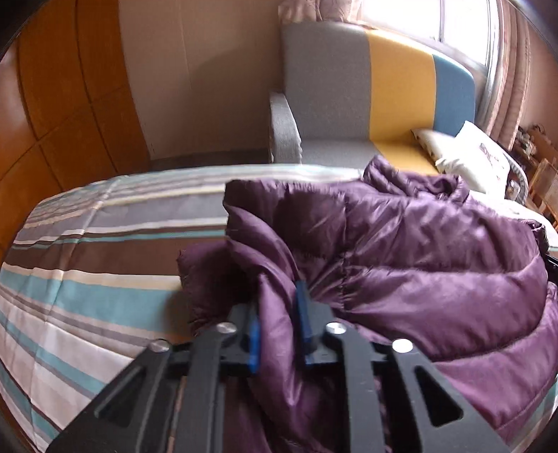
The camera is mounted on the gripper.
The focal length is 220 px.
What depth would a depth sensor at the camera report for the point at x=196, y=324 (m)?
0.122
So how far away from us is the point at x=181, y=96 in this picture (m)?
1.022
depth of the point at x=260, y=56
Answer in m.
0.878
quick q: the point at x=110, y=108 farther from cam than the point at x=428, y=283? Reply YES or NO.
YES
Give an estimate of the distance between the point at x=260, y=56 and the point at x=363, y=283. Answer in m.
1.197
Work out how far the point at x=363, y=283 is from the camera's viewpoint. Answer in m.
0.126
